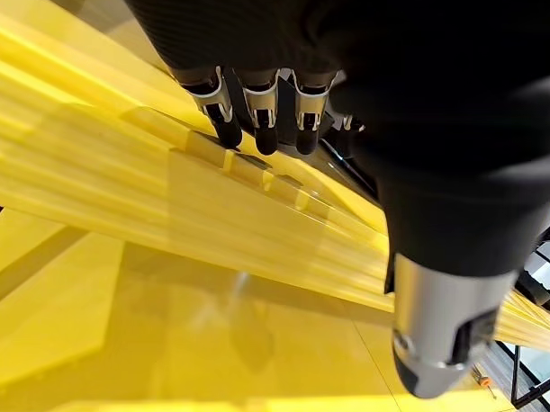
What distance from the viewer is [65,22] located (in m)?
0.145

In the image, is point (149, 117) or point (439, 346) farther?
point (149, 117)

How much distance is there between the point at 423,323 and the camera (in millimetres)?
69

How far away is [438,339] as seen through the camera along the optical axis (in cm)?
6.8

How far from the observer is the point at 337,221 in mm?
139

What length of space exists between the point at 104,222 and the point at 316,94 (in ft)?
0.376

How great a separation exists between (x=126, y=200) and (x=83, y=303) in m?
0.124

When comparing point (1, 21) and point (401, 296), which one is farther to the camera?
point (1, 21)

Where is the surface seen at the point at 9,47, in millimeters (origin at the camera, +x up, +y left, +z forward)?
(50, 84, 92)

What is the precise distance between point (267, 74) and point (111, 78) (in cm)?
6.8

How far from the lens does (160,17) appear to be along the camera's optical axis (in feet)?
0.227

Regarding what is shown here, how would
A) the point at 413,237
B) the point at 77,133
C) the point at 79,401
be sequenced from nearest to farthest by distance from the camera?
the point at 413,237, the point at 77,133, the point at 79,401

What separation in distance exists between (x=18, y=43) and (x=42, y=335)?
0.476 feet

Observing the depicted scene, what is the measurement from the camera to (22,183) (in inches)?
3.41

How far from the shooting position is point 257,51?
0.235ft

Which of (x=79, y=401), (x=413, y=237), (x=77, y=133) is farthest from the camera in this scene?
(x=79, y=401)

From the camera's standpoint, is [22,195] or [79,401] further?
[79,401]

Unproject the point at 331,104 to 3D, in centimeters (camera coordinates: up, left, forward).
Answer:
(2.3, -1.3, 6.5)

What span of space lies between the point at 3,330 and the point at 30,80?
0.458 ft

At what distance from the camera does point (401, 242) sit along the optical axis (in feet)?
0.214

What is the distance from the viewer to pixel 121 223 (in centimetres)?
10.3

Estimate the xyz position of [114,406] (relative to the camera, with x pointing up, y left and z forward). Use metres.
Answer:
(-0.111, 0.088, 0.151)

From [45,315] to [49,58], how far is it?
141 millimetres
